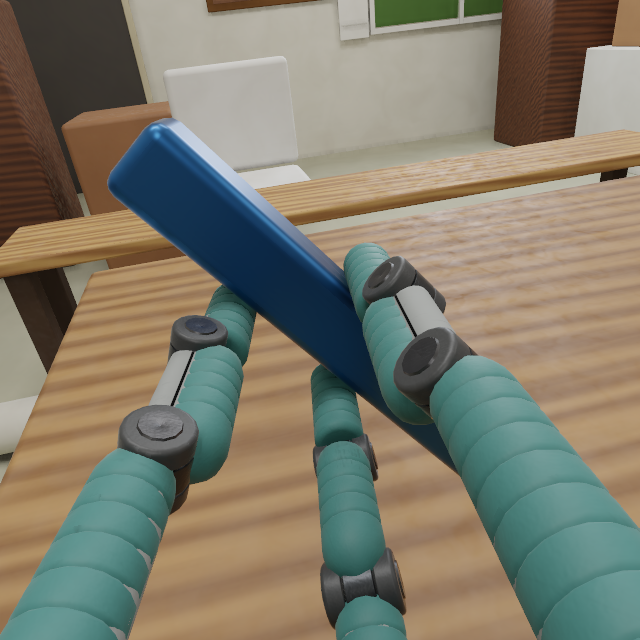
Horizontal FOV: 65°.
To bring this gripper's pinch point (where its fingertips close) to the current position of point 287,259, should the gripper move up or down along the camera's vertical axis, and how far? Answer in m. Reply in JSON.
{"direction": "up", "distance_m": 0.023}

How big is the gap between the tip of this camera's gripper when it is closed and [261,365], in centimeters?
45.6

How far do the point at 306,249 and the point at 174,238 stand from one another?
0.128 ft

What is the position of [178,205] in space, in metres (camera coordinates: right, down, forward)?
(-0.040, -0.032, 0.141)

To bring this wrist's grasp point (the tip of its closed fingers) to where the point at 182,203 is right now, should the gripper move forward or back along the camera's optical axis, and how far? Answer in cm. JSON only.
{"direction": "back", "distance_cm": 2.6}

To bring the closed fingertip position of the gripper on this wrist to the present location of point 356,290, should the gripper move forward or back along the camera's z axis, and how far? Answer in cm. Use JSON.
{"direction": "back", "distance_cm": 2.6}

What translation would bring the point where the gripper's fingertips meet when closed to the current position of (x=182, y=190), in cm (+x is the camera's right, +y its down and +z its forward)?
(-3.6, -4.0, -2.8)

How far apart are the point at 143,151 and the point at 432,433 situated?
132 mm

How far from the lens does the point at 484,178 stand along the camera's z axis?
1.825m

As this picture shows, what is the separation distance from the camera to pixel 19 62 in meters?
3.029

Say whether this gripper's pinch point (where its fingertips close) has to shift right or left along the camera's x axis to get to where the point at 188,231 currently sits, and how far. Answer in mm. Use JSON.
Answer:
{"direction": "left", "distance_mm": 35}

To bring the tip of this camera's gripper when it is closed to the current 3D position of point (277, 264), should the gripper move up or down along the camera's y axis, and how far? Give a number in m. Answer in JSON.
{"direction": "up", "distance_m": 0.021}

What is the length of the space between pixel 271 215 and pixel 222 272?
2.3cm

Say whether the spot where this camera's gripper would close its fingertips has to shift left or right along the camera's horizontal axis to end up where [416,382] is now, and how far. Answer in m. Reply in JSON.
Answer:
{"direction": "right", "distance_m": 0.020}

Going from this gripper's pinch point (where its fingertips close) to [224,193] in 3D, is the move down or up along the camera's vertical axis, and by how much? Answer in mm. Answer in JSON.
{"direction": "up", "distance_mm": 40}

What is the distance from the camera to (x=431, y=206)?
367.5cm

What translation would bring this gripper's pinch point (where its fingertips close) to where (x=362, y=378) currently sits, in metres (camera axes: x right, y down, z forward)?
(0.017, 0.015, 0.002)

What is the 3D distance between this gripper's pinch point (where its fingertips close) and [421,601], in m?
0.270

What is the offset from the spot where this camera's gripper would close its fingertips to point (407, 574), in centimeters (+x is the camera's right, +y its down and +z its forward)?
(6.6, 18.0, 19.7)

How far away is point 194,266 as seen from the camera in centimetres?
91.1
